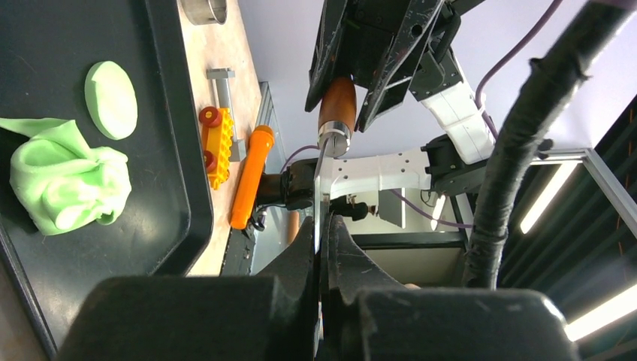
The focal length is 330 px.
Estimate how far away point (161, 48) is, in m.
0.337
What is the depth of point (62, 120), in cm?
21.0
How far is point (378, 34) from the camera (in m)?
0.251
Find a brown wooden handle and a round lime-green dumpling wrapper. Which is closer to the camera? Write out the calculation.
Brown wooden handle: at (337, 105), depth ~ 22.0 cm
Round lime-green dumpling wrapper: at (111, 99), depth ~ 26.2 cm
Compare the depths: 22.0 < 26.2
Closer: brown wooden handle
